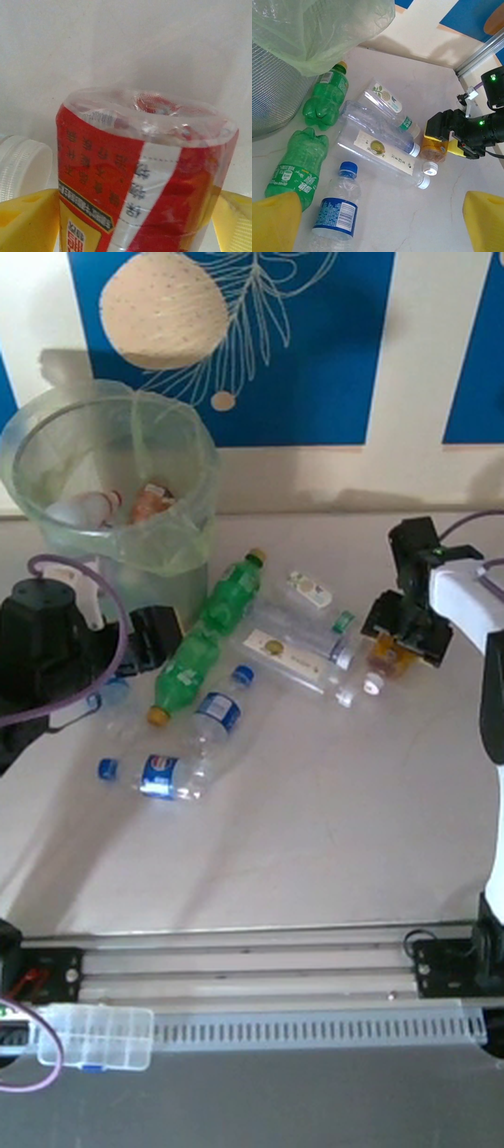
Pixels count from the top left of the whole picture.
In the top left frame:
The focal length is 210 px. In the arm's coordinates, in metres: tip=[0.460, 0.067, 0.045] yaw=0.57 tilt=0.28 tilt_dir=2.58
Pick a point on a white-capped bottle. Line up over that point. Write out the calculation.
White-capped bottle: at (6, 162)
Where the gripper would land: (137, 199)
Offset right in the picture ≈ -0.059 m
Offset up in the picture ≈ 0.016 m
Picture right, in the arm's axes = (cos(yaw), sin(yaw)) = (cos(0.57), sin(0.57)) = (0.842, 0.540)
Picture up, in the arm's axes = (-sin(yaw), cos(yaw)) = (-0.540, 0.842)
Move = offset right × picture right + offset up × picture up = -0.059 × (0.842, 0.540) + 0.016 × (-0.540, 0.842) = (-0.058, -0.018) m
New position = tip + move = (0.460, 0.067) + (-0.058, -0.018) = (0.402, 0.049) m
Distance to move = √((-0.058)² + (-0.018)²) = 0.061 m
Lined up before the move (within 0.02 m)? 0.061 ≥ 0.02, so no
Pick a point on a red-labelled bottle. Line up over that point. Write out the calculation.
Red-labelled bottle: at (143, 152)
Where the gripper would land: (137, 199)
Offset right in the picture ≈ 0.005 m
Offset up in the picture ≈ 0.034 m
Picture right, in the arm's axes = (cos(yaw), sin(yaw)) = (cos(0.57), sin(0.57)) = (0.842, 0.540)
Picture up, in the arm's axes = (-sin(yaw), cos(yaw)) = (-0.540, 0.842)
Move = offset right × picture right + offset up × picture up = 0.005 × (0.842, 0.540) + 0.034 × (-0.540, 0.842) = (-0.014, 0.031) m
New position = tip + move = (0.460, 0.067) + (-0.014, 0.031) = (0.446, 0.098) m
Distance to move = √((-0.014)² + 0.031²) = 0.034 m
Lined up before the move (within 0.02 m)? 0.034 ≥ 0.02, so no
